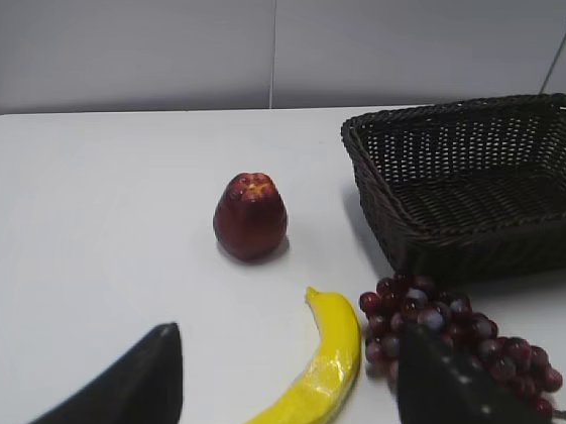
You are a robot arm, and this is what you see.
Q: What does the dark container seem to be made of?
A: It seems to be made of woven dark plastic or wicker strands.
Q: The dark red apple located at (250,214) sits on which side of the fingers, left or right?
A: left
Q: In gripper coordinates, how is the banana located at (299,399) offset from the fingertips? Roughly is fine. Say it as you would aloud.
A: right: one centimetre, down: seventeen centimetres, forward: twenty centimetres
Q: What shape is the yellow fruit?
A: Long and curved
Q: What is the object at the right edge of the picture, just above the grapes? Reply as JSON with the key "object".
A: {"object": "basket"}
